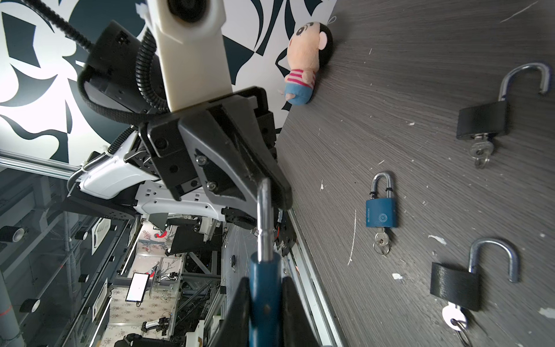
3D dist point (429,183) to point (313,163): 236 mm
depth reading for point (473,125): 185 mm
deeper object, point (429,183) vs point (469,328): point (429,183)
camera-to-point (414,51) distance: 272 mm
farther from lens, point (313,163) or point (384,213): point (313,163)
